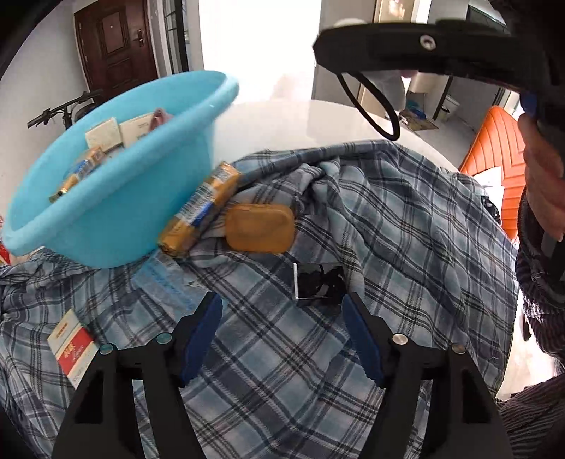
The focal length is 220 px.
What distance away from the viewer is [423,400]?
0.13 m

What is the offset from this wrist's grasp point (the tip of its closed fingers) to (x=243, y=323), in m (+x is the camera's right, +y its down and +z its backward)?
(-0.032, 0.037, -0.041)

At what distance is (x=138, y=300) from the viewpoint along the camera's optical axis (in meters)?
0.17

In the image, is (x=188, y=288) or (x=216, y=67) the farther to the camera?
(x=216, y=67)

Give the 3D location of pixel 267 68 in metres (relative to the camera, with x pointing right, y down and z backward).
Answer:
(-0.111, -1.272, -1.252)

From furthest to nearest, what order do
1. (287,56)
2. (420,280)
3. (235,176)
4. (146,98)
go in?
1. (287,56)
2. (146,98)
3. (420,280)
4. (235,176)

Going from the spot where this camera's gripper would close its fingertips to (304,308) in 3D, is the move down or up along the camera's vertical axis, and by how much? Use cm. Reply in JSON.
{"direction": "down", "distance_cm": 2.6}

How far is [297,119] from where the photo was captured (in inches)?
14.31

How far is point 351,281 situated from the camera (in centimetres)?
17.0

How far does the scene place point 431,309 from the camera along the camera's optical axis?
175mm

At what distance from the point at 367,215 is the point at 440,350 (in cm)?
16.7

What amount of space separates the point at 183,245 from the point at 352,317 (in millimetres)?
133

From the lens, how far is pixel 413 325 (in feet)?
0.55

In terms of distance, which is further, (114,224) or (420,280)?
(420,280)

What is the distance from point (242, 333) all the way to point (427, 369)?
14.4 centimetres

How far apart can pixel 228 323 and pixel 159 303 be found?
0.205 ft

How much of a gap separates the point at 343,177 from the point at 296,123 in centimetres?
18.3

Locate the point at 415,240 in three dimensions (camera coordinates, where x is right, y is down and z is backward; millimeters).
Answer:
(151, 3, -212)

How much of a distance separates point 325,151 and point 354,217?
85 millimetres

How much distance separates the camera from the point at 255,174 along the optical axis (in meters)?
0.22

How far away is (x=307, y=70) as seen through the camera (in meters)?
1.42

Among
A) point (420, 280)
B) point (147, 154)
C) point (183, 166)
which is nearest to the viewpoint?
point (147, 154)

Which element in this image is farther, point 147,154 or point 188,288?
point 188,288

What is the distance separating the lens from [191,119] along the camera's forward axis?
105 mm

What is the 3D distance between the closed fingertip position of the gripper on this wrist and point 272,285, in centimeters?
6.0

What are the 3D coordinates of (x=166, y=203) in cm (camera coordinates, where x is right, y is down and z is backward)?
(-9.1, -2.7, -15.2)

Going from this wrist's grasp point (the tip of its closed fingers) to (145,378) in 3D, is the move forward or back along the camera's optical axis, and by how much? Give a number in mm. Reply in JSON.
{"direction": "back", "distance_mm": 81}
